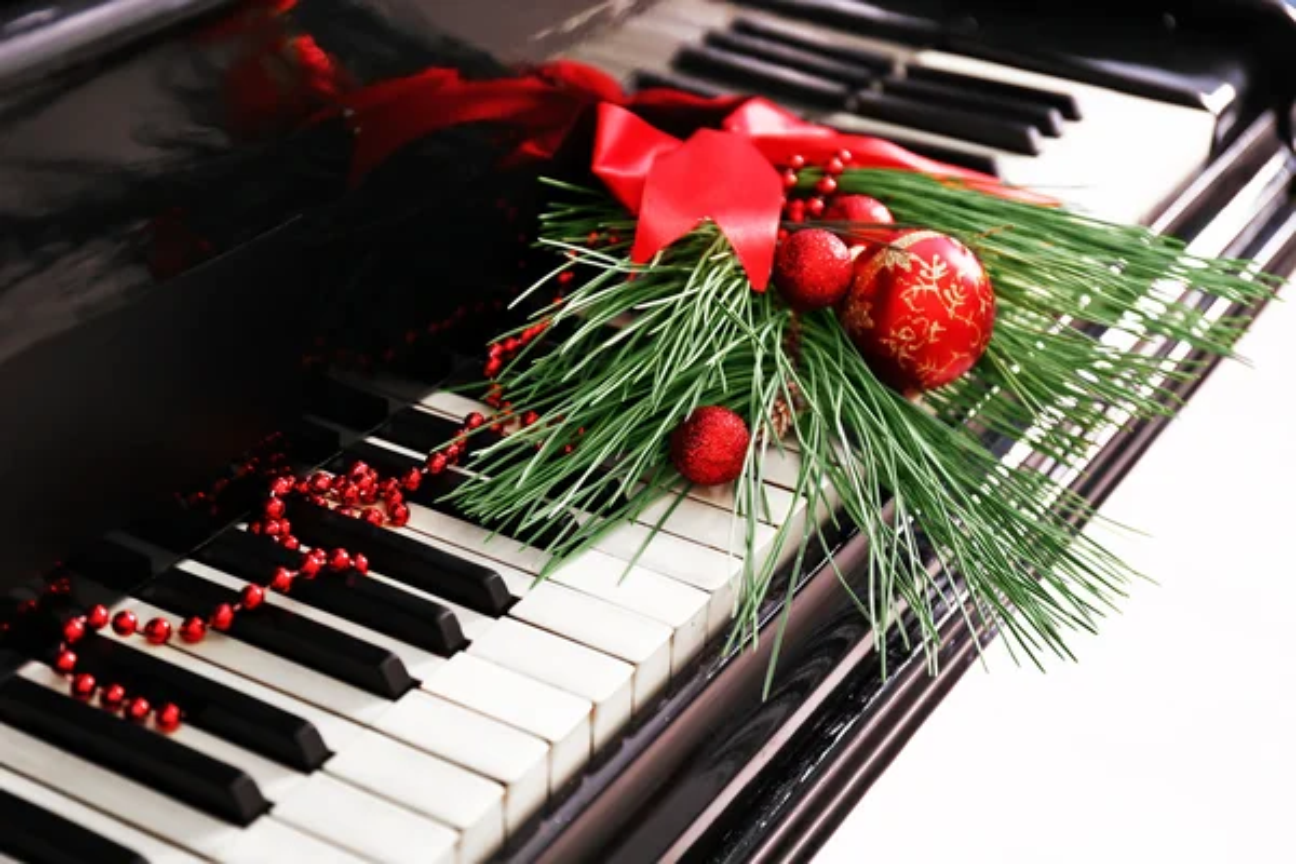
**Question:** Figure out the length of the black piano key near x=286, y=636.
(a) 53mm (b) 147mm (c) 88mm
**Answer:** c

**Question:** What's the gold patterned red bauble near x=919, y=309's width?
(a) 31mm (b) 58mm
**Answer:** b

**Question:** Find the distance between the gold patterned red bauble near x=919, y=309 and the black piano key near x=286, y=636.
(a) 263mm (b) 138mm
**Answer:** a

